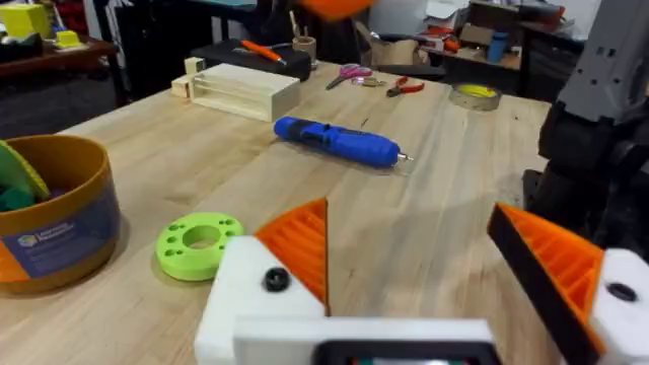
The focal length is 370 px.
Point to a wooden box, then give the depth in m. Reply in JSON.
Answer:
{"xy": [238, 90], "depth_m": 0.684}

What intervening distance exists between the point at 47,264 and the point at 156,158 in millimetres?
252

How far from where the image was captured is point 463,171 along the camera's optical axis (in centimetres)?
56.5

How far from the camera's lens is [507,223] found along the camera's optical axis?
0.180m

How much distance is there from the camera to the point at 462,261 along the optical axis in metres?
0.402

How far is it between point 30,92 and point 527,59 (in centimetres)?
338.6

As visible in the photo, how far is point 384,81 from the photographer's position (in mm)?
905

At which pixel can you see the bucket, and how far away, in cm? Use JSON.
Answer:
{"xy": [51, 223], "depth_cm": 29.5}

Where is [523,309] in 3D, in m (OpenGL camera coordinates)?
(0.192, -0.117, -0.351)

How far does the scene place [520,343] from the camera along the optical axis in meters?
0.321

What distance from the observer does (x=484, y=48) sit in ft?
7.745

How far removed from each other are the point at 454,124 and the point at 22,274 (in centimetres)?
68.2

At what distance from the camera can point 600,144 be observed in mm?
360

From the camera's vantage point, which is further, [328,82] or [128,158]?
[328,82]

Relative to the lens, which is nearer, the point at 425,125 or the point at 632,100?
the point at 632,100

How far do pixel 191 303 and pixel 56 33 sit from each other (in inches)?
59.76

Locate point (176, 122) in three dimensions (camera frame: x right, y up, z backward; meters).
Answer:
(-0.253, 0.112, -0.647)

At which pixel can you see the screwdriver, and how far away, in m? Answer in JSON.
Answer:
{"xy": [340, 142], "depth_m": 0.551}

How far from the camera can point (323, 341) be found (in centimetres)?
9.8

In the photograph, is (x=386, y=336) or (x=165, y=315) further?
(x=165, y=315)
